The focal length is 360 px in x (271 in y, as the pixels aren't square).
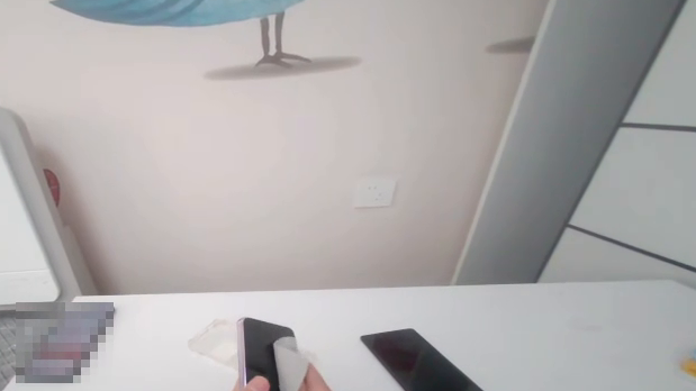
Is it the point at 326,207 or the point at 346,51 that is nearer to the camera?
the point at 346,51

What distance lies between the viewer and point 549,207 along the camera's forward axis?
3.057 feet

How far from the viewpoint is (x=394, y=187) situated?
1001mm

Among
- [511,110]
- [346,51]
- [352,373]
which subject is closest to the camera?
[352,373]

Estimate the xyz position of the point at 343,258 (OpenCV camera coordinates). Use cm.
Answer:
(-0.8, 23.5, 106.5)

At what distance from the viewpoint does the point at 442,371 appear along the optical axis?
42.3cm

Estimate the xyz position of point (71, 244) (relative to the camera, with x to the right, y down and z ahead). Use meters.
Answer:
(-0.610, 0.135, 0.660)

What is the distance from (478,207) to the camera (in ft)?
3.471

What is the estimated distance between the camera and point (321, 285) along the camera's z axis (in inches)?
41.97

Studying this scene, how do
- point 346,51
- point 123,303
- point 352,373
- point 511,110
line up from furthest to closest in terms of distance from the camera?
point 511,110 > point 346,51 > point 123,303 > point 352,373

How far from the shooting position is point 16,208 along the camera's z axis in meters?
0.535

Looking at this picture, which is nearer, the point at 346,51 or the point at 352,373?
the point at 352,373

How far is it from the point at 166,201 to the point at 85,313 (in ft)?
1.539

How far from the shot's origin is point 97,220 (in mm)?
763

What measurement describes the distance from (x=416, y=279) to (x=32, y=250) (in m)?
1.016

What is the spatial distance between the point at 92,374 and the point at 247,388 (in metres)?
0.261

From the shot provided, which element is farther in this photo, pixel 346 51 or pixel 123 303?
pixel 346 51

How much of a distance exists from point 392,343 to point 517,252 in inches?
24.40

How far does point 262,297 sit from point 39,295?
532 millimetres

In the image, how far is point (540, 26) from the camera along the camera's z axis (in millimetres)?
911

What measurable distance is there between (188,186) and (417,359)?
2.194ft

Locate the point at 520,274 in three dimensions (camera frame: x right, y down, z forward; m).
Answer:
(0.366, 0.248, 0.999)

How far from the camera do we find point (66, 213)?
71.8 centimetres
